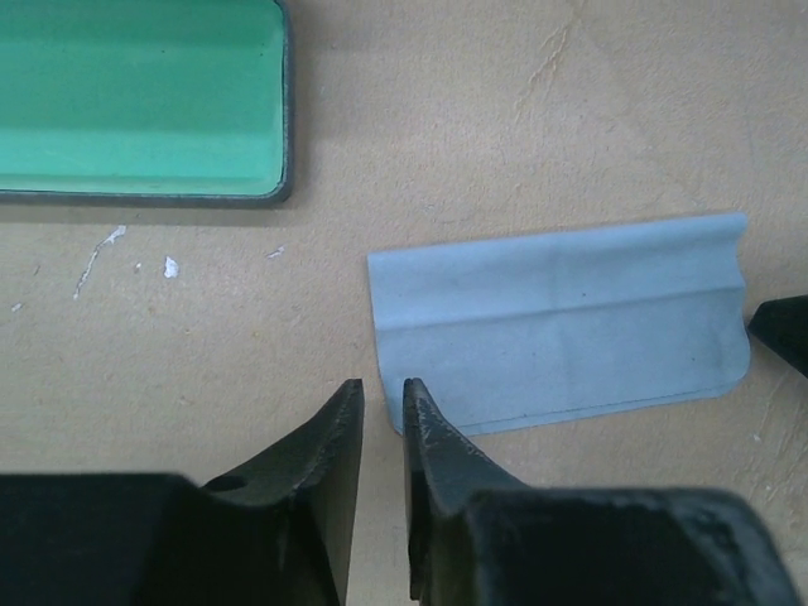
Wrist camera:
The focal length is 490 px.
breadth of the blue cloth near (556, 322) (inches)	2.7
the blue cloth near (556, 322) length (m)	0.137
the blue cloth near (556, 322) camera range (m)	0.178
